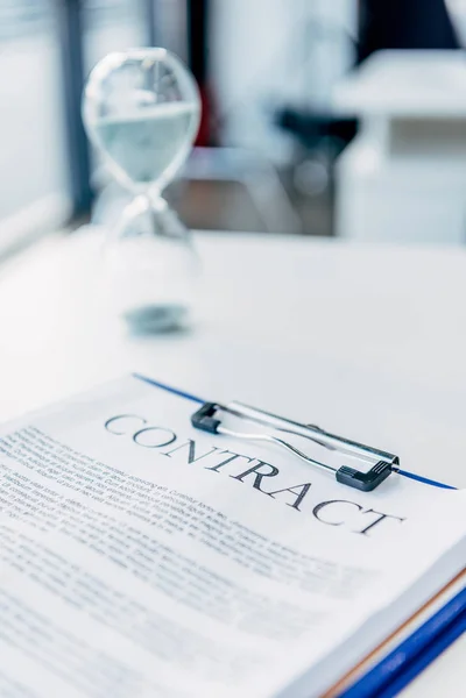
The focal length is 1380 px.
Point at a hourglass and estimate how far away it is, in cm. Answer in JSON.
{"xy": [143, 165], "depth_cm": 82.7}
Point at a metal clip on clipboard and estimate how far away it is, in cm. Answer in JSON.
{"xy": [303, 431], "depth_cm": 69.5}
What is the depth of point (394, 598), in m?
0.582
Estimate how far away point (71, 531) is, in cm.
62.2
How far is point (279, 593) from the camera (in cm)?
58.8
